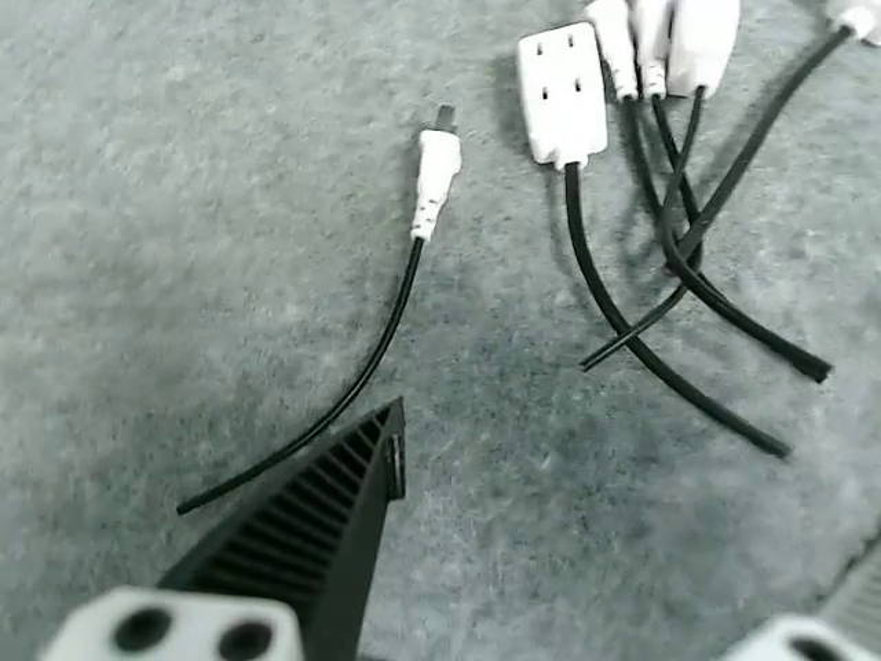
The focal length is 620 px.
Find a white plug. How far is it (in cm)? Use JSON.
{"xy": [705, 26], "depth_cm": 21.9}
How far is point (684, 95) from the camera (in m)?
0.232
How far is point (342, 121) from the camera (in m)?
0.258
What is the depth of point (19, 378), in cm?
23.2
